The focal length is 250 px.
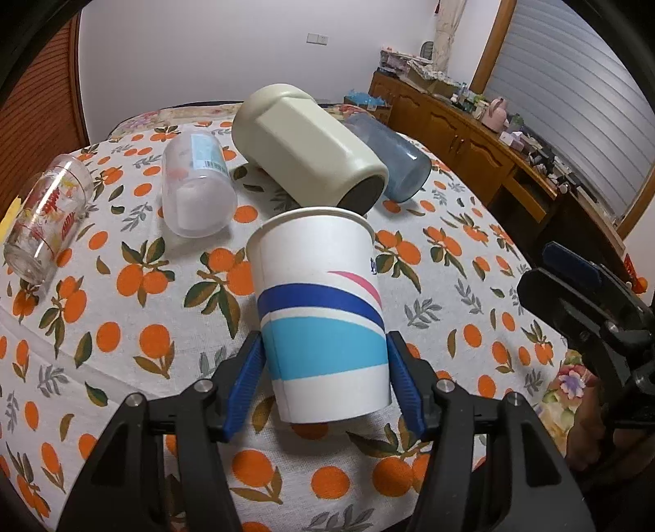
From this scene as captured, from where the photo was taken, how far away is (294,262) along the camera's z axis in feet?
0.322

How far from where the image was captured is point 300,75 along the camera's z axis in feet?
5.184

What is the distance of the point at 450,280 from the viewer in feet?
0.673

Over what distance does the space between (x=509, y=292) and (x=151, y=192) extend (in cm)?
37.9

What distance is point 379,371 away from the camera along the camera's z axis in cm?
9.2

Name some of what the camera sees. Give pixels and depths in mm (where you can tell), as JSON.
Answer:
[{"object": "blue tumbler", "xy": [393, 160], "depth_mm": 218}, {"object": "clear cup", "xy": [197, 184]}, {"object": "cream mug", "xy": [307, 143], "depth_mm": 162}, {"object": "tabletop", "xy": [471, 295], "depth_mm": 201}, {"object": "paper cup", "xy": [321, 311], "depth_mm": 91}, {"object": "glass", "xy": [45, 217]}]

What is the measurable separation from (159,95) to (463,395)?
224.3 cm

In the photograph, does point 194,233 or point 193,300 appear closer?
point 193,300

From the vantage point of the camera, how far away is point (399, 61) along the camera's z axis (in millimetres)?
1413

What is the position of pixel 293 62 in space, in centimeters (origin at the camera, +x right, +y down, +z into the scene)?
(-25.2, -165.8, 146.1)

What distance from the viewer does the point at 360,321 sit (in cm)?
9.4

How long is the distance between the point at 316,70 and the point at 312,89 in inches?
7.56

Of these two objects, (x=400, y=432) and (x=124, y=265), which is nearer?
(x=400, y=432)

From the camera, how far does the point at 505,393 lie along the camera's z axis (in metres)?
0.147

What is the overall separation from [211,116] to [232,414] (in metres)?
1.243

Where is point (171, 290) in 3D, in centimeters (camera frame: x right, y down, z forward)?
(-10.0, 1.1, 14.1)

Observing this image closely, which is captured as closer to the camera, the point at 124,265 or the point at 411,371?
the point at 411,371

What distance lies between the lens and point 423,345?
0.526 feet
